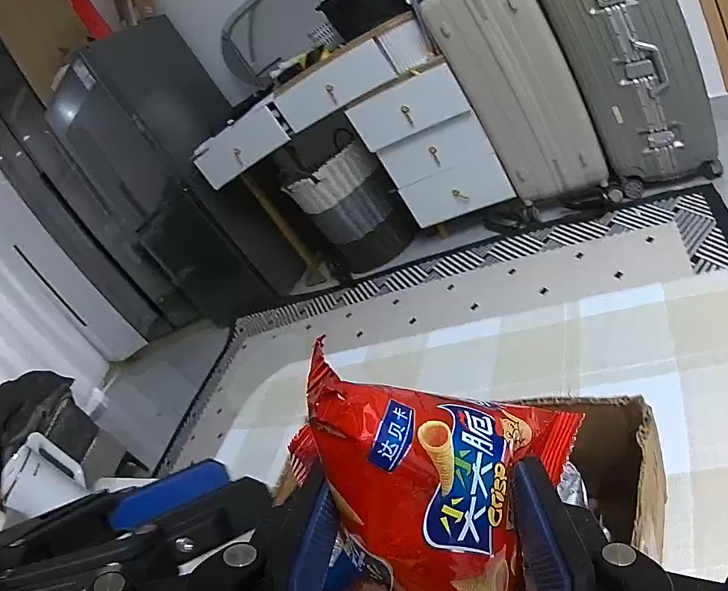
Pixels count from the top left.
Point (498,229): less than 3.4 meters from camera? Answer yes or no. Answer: yes
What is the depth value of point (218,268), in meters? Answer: 2.403 meters
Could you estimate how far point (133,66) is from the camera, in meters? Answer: 1.863 meters
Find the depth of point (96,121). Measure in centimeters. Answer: 192.8 centimeters
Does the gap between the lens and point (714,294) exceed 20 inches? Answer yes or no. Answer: no
